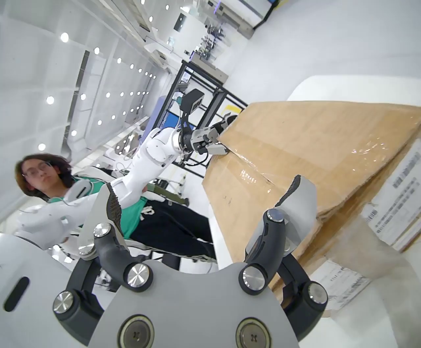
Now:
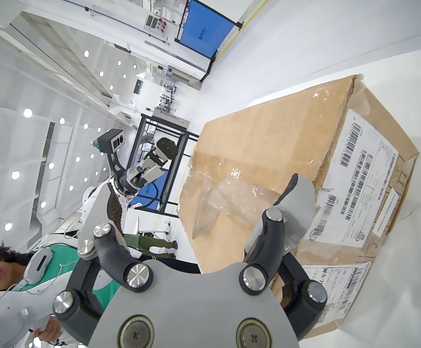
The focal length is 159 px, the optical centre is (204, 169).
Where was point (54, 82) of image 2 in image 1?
[93, 6]
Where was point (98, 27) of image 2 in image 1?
out of view
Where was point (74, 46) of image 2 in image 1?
out of view
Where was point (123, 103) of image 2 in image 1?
[160, 40]
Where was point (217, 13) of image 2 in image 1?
out of view
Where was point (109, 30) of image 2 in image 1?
out of view
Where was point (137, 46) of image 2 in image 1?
out of view
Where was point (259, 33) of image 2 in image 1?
out of view
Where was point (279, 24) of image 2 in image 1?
out of view
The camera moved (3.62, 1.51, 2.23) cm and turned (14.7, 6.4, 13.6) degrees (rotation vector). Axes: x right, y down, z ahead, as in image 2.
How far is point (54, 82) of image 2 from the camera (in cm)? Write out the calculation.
Match in image 1: (93, 6)
Lens distortion: too large to triangulate
Depth by eye ≈ 299.3 cm
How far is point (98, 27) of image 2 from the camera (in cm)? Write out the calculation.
Match in image 1: out of view, so can't triangulate
Depth by eye ≈ 240.1 cm
